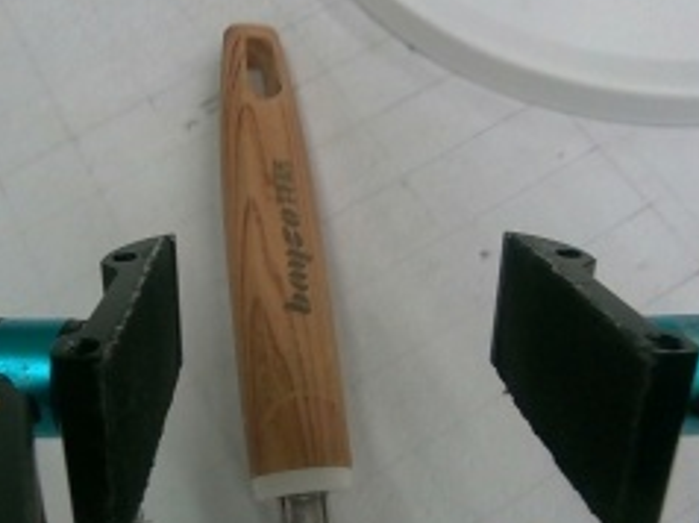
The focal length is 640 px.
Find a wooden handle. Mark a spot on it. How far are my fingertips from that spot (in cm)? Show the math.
Where the fingertips would meet: at (322, 307), depth ≈ 11.2 cm
Wooden handle: at (280, 280), depth ≈ 14.1 cm
Forward = object depth - fingertip depth = 14.1 - 11.2 = 2.9 cm
Right of the fingertips ≈ -0.7 cm
Down from the fingertips ≈ -0.4 cm
Straight-line distance = √(forward² + right² + down²) = √(2.9² + (-0.7)² + (-0.4)²) = 3.0 cm
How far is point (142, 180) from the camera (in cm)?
17.3
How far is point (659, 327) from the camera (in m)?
0.074
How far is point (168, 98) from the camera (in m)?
0.179
